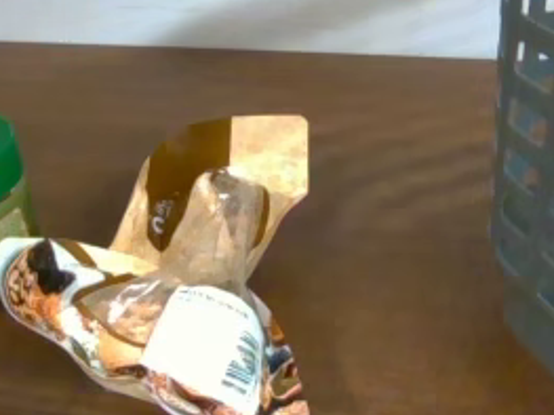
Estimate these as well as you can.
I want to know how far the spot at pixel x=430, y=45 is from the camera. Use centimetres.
60.4 centimetres.

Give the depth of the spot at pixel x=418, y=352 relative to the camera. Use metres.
0.330 metres.

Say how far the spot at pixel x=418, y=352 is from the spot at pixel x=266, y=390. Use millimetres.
93 millimetres.

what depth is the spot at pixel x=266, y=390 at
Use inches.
10.6 inches.

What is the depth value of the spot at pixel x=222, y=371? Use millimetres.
264 millimetres.

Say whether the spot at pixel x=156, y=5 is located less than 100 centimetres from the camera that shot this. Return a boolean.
True

